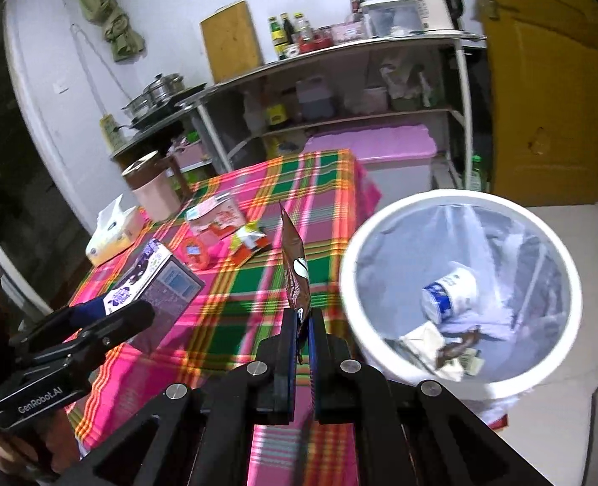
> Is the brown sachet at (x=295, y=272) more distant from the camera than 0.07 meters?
Yes
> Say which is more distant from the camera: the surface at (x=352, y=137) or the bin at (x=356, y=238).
The surface at (x=352, y=137)
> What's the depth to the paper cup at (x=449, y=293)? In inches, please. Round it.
10 inches
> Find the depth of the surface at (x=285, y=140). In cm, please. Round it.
133 centimeters
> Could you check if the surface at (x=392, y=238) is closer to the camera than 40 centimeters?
Yes
